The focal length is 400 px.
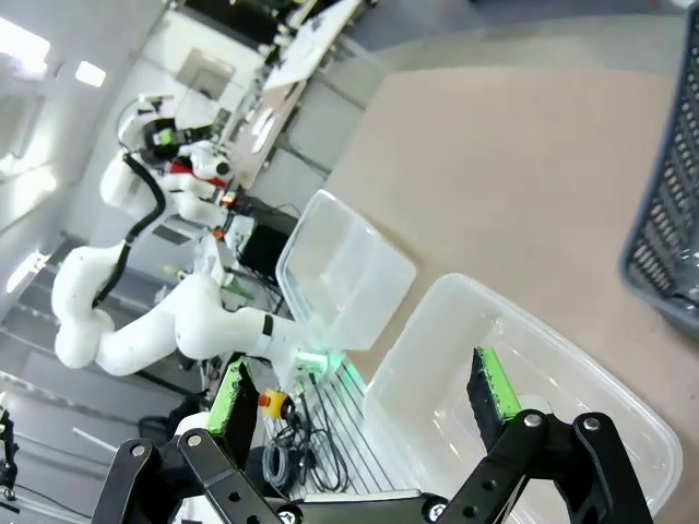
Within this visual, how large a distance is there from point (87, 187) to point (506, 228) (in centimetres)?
616.0

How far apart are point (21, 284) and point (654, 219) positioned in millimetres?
5395

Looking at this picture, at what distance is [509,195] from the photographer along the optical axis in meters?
0.519

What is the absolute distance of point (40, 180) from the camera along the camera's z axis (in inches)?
131.32

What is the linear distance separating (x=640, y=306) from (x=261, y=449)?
100.6 centimetres

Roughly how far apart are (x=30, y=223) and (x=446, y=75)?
189.29 inches

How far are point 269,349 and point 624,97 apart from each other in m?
0.874

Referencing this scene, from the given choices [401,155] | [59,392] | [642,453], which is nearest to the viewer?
[642,453]

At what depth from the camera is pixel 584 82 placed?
0.453m

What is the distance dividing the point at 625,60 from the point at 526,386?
62.27 inches

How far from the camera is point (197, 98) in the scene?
5378mm

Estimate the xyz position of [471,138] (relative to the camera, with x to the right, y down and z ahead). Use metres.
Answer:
(0.206, -0.224, 0.630)

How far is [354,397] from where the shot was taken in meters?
0.867

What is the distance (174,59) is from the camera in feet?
16.467

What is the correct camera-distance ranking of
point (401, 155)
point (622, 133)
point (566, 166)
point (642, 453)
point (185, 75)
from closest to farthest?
1. point (642, 453)
2. point (622, 133)
3. point (566, 166)
4. point (401, 155)
5. point (185, 75)

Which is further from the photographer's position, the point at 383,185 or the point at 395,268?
the point at 383,185

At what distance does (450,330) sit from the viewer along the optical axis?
466 millimetres

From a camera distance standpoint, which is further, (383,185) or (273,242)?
(273,242)

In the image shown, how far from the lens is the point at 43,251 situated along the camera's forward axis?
4336 mm

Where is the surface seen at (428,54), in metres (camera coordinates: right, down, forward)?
(0.573, -1.574, 2.571)

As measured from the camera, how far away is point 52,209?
4167 mm

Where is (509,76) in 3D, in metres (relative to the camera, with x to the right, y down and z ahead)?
(0.274, -0.332, 0.591)

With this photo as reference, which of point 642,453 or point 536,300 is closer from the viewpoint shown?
point 642,453
